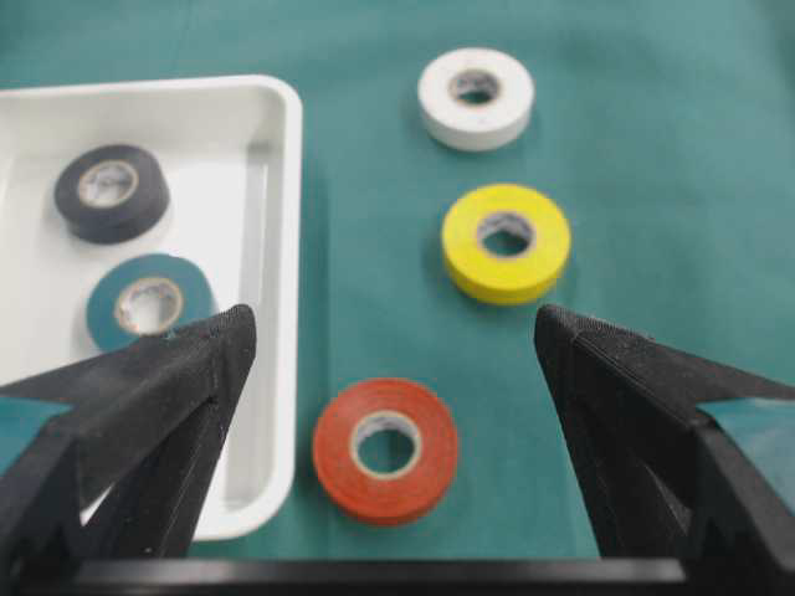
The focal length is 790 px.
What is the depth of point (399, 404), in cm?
41.4
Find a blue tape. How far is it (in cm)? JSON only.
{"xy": [108, 334], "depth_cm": 44.0}
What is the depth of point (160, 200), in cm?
49.3
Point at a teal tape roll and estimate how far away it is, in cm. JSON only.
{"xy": [153, 294], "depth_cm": 46.5}
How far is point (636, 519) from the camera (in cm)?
12.6
